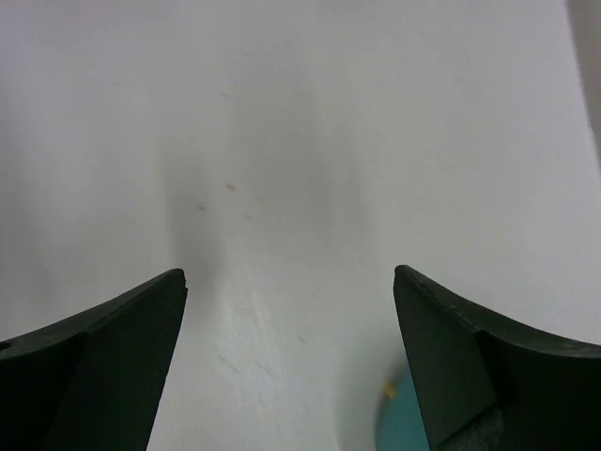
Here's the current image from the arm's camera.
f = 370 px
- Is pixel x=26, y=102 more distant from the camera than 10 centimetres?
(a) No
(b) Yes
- b
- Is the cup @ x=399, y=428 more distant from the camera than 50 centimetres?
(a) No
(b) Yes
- a
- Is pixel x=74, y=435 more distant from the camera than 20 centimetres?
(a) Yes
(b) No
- b
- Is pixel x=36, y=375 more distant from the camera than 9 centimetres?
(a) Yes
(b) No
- b
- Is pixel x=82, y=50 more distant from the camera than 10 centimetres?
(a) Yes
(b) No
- a
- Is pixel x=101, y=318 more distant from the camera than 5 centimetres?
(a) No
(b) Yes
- b
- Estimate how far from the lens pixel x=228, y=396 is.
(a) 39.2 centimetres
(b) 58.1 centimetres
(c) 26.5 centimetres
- c
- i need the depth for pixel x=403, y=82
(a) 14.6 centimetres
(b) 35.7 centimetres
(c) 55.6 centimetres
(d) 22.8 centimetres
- b
